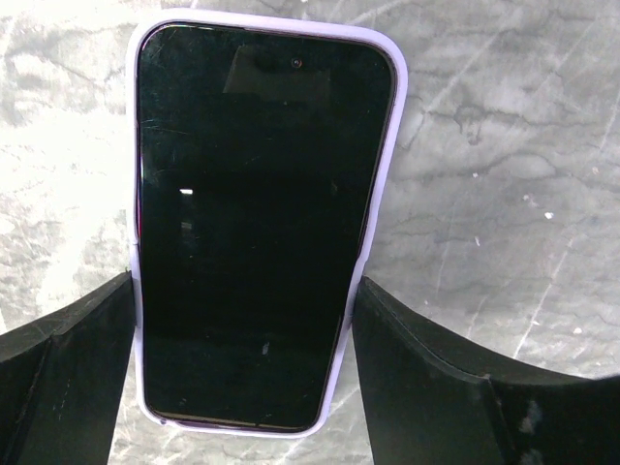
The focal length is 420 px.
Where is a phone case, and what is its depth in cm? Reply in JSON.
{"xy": [255, 23], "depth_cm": 10.8}
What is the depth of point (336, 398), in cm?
18.1
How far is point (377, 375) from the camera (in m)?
0.110
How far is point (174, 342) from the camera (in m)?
0.150
